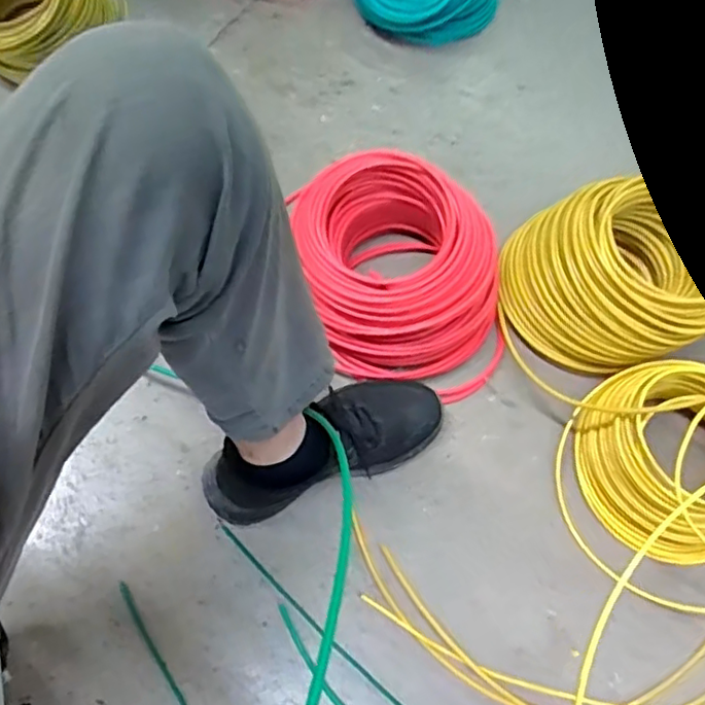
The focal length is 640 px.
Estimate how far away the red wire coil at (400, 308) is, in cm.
78.0
